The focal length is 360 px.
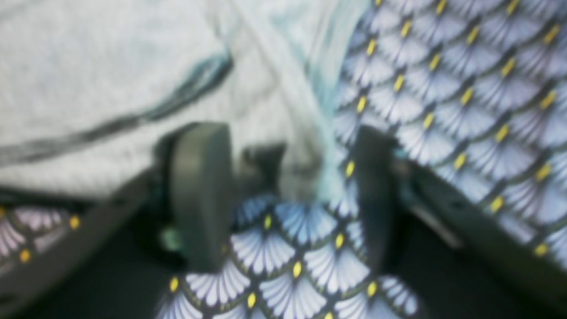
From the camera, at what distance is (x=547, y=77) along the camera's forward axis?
0.190 meters

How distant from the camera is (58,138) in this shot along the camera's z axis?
0.183m

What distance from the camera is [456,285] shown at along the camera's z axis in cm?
6.9

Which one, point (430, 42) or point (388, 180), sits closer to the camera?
point (388, 180)

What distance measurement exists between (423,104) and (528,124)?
0.053 meters

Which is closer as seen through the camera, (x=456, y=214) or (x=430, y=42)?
(x=456, y=214)

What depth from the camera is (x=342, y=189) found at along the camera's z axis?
0.620ft

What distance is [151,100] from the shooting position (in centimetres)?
18.8

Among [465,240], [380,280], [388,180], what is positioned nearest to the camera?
[465,240]

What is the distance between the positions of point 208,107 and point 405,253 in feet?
0.432

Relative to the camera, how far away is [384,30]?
21.9cm

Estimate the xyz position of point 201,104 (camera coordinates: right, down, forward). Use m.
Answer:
(-0.043, -0.028, 0.189)

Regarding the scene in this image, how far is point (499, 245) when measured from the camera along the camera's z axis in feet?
0.211

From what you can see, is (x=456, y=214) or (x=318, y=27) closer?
(x=456, y=214)

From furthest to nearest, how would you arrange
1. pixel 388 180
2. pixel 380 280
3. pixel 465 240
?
pixel 380 280 > pixel 388 180 > pixel 465 240

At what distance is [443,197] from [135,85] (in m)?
0.167

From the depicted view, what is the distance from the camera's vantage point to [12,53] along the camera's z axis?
0.638 feet

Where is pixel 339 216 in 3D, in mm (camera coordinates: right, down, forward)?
(29, 30, 185)

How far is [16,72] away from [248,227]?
14.6 centimetres

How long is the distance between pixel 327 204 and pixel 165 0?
14.5 centimetres

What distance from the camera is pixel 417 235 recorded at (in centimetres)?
8.0

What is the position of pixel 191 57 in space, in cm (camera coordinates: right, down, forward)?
(-4.9, -5.4, 19.5)

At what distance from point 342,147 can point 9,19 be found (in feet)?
0.632
